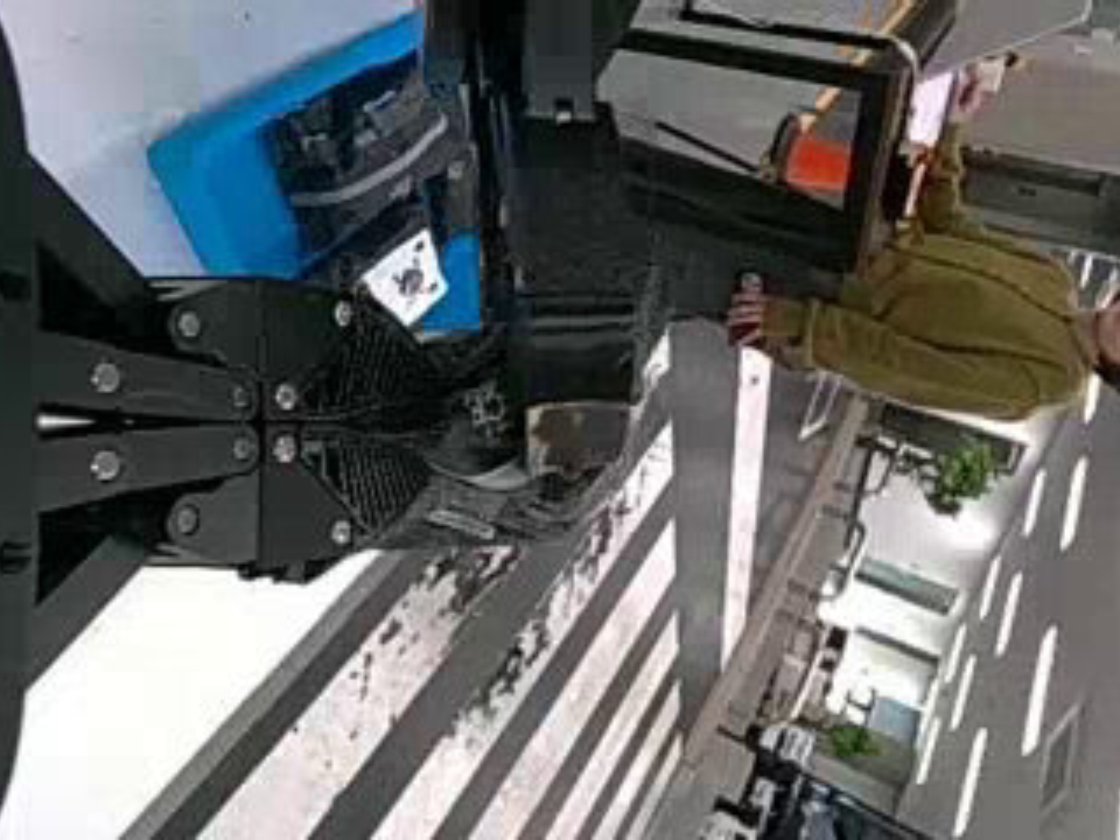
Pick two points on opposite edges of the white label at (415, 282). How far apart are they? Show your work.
True size ~ 5.0 cm
Edges: (391, 252), (433, 304)
Apparent size = sqrt((433 - 391)**2 + (304 - 252)**2) = 67 px
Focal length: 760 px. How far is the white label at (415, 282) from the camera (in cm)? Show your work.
Distance from the camera = focal length * true size / apparent size = 760 * 5.0 / 67 = 56.7 cm
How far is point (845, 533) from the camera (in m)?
8.75
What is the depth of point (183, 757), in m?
0.55
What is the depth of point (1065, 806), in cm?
512.3
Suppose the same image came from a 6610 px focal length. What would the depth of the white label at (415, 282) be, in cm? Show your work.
Distance from the camera = focal length * true size / apparent size = 6610 * 5.0 / 67 = 493.3 cm
